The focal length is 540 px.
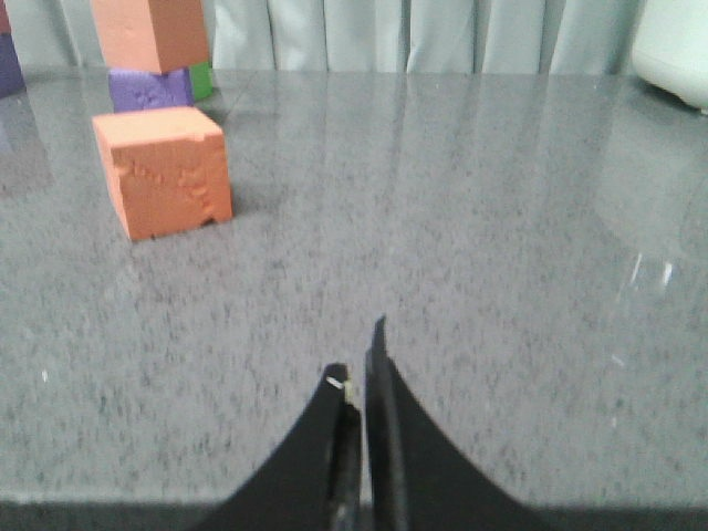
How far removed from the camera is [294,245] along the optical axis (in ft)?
1.056

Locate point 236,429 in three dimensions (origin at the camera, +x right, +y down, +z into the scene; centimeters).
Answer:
(-4.2, 6.5, 20.2)

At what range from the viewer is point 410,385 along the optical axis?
0.732ft

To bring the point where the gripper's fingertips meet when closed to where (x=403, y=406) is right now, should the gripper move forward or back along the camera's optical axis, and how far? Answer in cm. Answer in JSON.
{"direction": "back", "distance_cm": 2.5}

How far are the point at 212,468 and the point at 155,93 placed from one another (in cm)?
34.4

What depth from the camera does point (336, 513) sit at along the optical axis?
6.5 cm

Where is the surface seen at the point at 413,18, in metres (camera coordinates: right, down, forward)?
(0.079, -0.295, 0.691)

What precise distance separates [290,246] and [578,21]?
0.569 meters

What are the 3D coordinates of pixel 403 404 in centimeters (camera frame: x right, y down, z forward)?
(0.9, 2.6, 9.2)

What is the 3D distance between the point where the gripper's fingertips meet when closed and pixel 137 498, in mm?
105

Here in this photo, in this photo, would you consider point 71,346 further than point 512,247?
No

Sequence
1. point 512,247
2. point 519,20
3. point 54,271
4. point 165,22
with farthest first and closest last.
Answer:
point 519,20
point 165,22
point 512,247
point 54,271

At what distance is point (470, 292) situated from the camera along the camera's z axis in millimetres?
281

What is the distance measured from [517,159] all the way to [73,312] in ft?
1.133

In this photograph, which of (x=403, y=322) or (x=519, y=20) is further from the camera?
(x=519, y=20)

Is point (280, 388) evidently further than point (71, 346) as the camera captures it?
No

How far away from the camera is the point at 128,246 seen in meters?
0.318

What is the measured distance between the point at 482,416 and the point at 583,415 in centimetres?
3.9

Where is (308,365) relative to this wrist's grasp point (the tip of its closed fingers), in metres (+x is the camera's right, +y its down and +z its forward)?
(-0.021, 0.016, 0.115)

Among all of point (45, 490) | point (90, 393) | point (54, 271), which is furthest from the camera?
point (54, 271)

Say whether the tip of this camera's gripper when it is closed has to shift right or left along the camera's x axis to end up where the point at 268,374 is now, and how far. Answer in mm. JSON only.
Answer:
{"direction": "left", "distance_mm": 37}

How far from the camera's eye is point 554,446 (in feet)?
0.649

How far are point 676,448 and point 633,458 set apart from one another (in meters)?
0.018

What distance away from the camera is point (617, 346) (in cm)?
24.6

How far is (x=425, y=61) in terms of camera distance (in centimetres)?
71.6

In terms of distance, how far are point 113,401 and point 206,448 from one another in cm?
4.7

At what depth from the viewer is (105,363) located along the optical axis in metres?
0.232
